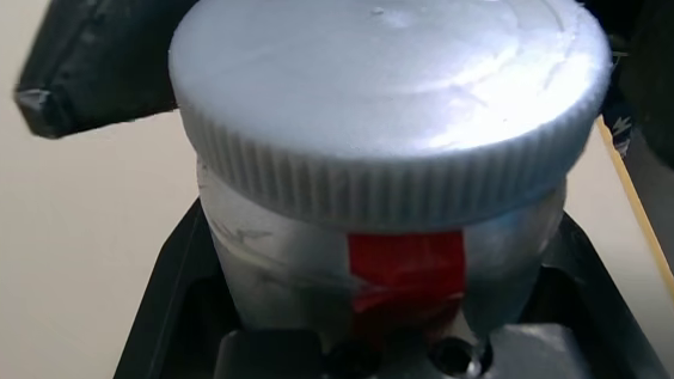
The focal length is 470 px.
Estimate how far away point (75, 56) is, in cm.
7.2
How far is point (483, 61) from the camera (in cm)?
6.2
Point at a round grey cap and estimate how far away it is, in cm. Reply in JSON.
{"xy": [365, 90], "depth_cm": 5.8}
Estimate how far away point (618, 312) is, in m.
0.07
